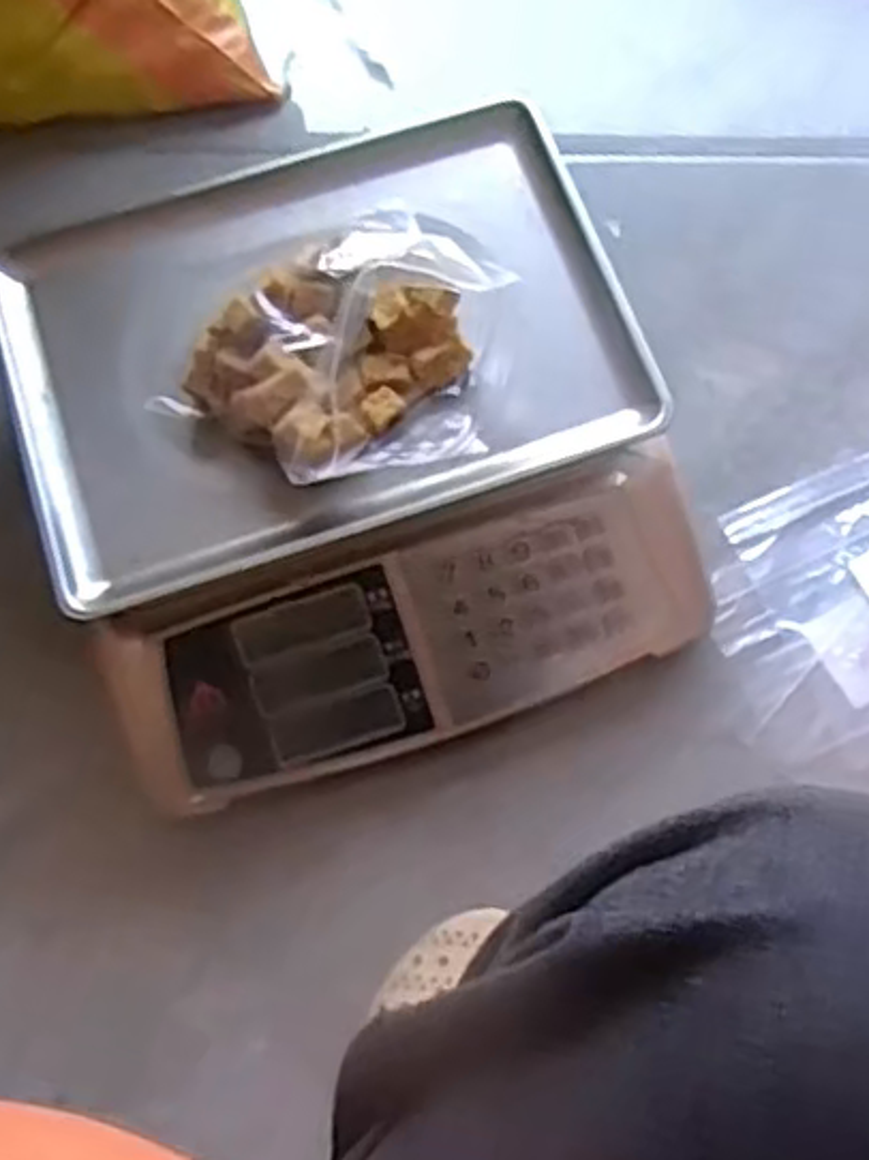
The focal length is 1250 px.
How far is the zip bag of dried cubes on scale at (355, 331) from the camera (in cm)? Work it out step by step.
Edges: (150, 406), (464, 406)
Physical size ≈ 16.6 cm
Size in pixels = 464 - 150 = 314 px
Depth = focal length · physical size / size in pixels = 1250 · 16.6 / 314 = 66.1 cm
